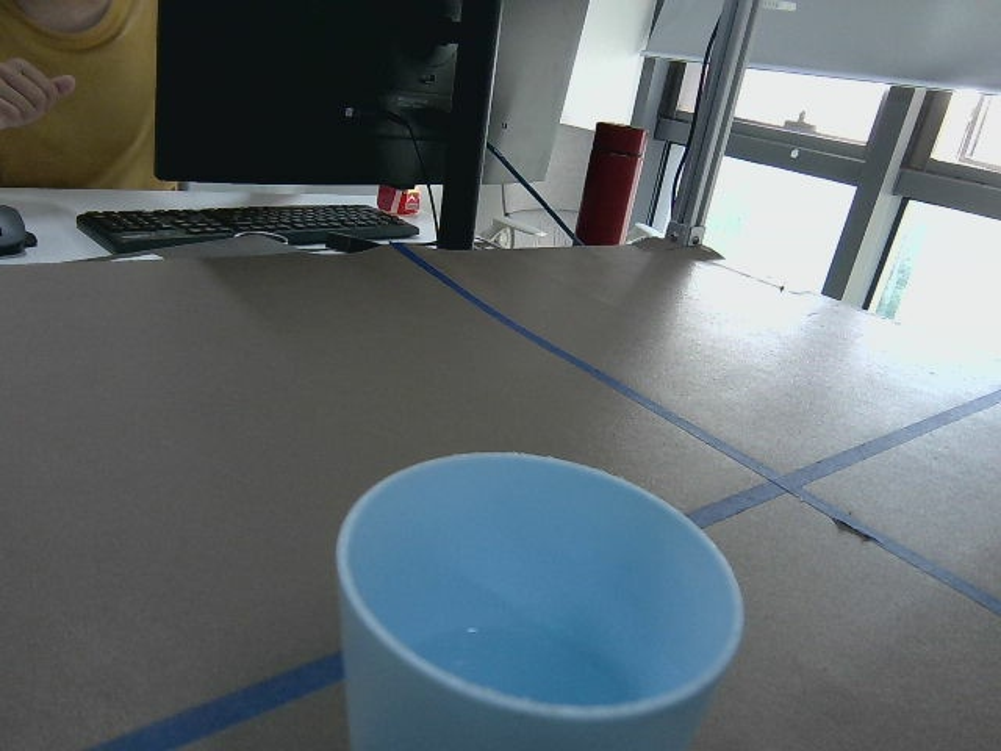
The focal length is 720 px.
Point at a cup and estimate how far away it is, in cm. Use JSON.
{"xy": [534, 606], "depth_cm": 18.4}
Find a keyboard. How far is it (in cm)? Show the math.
Pixel: (304, 226)
Endpoints: (87, 233), (404, 221)
Apparent size = √((404 − 87)² + (233 − 221)²) = 317 px
Actual size ≈ 43.1 cm
Distance from the camera = focal length × actual size ÷ apparent size = 720 × 43.1 ÷ 317 = 97.9 cm
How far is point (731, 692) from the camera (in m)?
0.229
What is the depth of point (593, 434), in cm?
38.4
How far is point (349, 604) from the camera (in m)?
0.124
